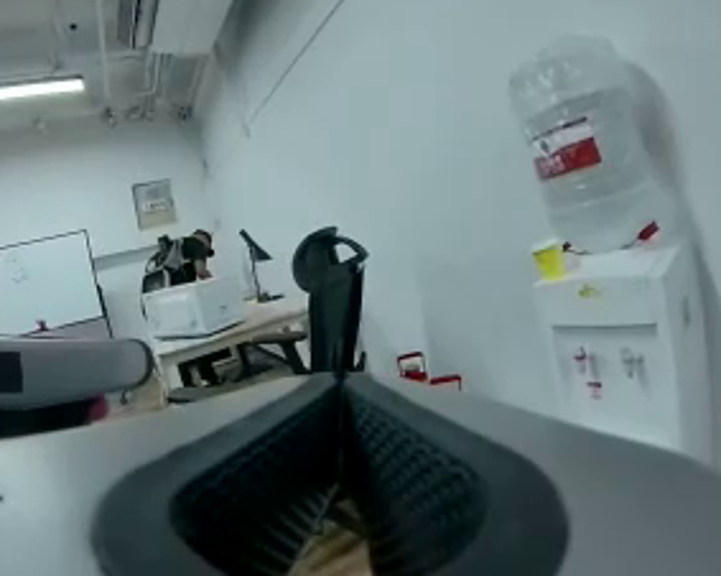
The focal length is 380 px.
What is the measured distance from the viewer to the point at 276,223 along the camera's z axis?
2.85 m

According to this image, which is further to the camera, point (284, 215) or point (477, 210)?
point (284, 215)

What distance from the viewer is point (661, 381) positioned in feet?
2.32

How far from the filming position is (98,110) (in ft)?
11.61

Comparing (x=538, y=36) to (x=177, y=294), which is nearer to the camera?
(x=538, y=36)

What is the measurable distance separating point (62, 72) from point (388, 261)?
3494mm

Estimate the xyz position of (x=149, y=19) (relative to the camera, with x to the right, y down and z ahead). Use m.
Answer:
(-1.538, -1.832, 2.054)

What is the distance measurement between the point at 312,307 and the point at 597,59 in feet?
2.92

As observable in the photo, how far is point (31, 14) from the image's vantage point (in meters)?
2.00

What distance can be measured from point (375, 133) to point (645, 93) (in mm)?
1124

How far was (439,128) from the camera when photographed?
4.311 feet

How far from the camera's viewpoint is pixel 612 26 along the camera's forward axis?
0.71 meters

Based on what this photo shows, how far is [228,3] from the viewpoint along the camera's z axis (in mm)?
2115

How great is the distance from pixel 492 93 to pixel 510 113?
95 millimetres

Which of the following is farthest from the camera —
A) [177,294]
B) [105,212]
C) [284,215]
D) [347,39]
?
[105,212]

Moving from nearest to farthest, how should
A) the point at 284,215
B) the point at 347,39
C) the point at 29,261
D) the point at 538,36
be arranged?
the point at 538,36 < the point at 347,39 < the point at 284,215 < the point at 29,261

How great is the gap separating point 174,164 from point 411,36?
3845mm

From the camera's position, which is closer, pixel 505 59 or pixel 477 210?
pixel 505 59

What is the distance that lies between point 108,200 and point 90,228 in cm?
37.4

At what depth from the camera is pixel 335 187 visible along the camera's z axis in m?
2.04

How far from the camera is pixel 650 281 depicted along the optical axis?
640 mm

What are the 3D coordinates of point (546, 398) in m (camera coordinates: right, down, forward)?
(0.641, 0.407, 1.315)

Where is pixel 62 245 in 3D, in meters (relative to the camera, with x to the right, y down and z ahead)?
(-2.985, -0.269, 3.287)
